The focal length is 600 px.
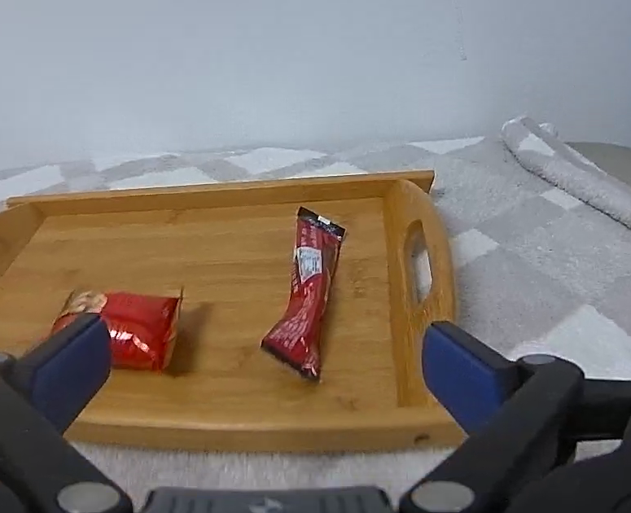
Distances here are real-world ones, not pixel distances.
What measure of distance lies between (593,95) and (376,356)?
0.459 metres

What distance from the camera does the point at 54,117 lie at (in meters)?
0.676

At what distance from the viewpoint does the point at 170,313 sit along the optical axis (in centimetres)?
35.2

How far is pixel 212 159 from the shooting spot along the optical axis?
0.650 meters

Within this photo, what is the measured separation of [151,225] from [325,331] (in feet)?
0.652

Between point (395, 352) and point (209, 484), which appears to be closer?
point (209, 484)

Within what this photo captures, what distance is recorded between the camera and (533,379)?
0.294ft

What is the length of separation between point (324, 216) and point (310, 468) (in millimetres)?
229

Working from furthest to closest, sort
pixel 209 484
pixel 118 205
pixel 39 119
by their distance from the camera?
pixel 39 119
pixel 118 205
pixel 209 484

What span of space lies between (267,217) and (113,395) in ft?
0.667

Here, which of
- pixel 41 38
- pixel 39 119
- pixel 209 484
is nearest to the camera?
pixel 209 484

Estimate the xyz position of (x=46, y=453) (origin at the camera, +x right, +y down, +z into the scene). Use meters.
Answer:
(-0.032, 0.025, 0.066)

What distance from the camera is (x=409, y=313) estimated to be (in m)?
0.356

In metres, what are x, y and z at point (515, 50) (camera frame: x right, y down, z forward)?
(0.219, -0.214, 0.600)

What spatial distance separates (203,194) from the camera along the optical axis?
1.630ft

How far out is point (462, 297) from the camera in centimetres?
39.0

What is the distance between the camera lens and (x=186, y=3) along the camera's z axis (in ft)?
1.936

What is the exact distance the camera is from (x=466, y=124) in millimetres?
652

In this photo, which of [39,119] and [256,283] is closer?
[256,283]

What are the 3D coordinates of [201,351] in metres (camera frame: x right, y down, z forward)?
(-0.068, 0.058, 0.360)

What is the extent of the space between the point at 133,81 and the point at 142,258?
28.9 centimetres

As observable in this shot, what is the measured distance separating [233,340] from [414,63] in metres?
0.392

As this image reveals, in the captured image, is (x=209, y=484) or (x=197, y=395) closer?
(x=209, y=484)
